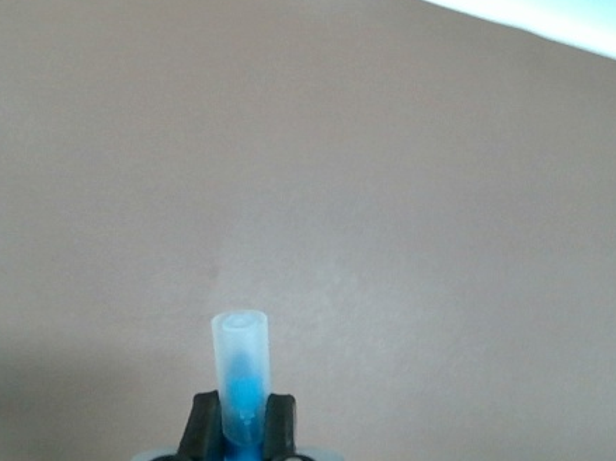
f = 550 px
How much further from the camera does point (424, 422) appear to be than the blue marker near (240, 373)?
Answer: approximately 26.0 centimeters
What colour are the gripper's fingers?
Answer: The gripper's fingers are black.
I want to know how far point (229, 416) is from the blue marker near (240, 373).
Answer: approximately 1.3 centimeters
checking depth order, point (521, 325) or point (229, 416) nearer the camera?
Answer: point (229, 416)
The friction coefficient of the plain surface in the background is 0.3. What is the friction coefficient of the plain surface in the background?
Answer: 0.3
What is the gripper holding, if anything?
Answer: It is holding a translucent, blue-tinted cylinder that looks like a capped marker.
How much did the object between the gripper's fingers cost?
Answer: Can't tell from the photo.
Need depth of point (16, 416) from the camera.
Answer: approximately 34.3 centimeters
